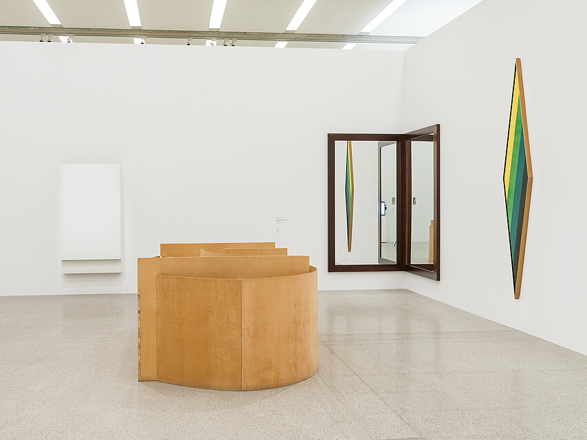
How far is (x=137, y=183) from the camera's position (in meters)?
8.25

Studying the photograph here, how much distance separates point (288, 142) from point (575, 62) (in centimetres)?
431

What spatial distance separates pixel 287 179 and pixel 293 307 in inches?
187

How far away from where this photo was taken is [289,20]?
10195 millimetres

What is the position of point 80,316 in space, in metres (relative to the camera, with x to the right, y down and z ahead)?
(-2.29, 1.04, 6.44)

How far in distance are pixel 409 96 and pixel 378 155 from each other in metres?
0.94

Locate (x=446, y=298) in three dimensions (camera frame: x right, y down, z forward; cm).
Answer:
(186, 95, 729)

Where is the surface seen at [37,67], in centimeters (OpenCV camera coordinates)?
(-346, -207, 809)

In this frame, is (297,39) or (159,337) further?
(297,39)

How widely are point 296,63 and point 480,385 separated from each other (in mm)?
5827

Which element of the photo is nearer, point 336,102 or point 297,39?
point 336,102

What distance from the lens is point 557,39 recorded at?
5.19 meters

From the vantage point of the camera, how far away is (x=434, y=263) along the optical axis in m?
7.56

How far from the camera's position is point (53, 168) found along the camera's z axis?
8.11m

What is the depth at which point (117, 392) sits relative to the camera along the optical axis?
378 centimetres

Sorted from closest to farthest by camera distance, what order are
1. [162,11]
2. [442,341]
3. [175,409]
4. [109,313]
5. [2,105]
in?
[175,409] → [442,341] → [109,313] → [2,105] → [162,11]

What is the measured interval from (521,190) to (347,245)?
10.9ft

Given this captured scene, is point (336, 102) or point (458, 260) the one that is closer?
point (458, 260)

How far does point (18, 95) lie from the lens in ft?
26.5

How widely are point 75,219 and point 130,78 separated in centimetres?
207

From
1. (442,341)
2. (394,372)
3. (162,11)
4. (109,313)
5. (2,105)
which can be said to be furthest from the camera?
(162,11)

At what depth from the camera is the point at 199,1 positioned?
30.2 feet

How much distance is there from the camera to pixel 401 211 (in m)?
8.49
